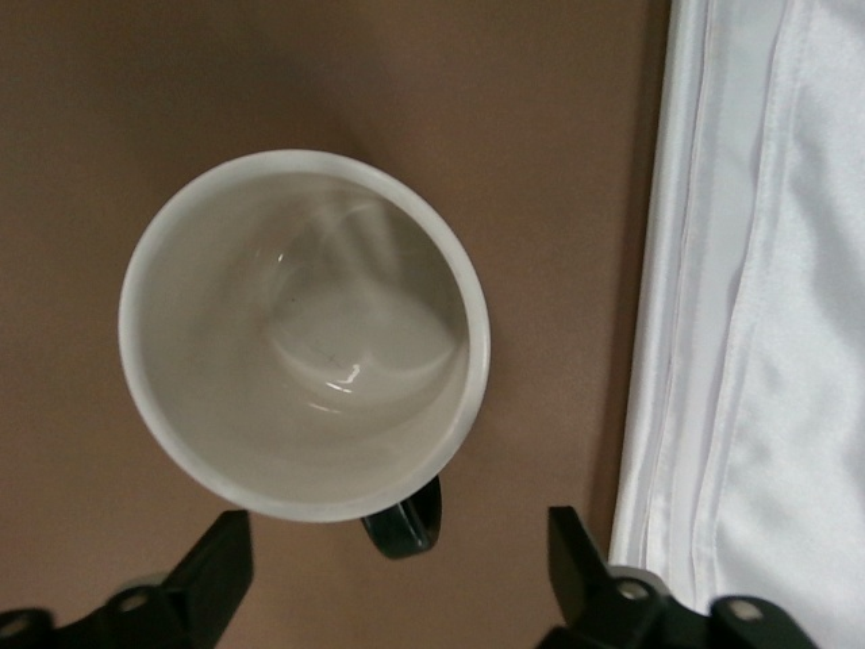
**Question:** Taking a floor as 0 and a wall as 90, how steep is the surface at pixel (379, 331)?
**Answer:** 1°

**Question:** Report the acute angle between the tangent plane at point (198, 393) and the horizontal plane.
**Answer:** 85°

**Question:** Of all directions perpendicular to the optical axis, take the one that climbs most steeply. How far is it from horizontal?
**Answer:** 10°

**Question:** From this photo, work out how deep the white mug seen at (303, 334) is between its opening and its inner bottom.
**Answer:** 7.7 cm

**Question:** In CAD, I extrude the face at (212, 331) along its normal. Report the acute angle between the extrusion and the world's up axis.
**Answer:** 88°

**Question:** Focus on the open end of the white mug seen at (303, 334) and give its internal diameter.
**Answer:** 8.5 cm

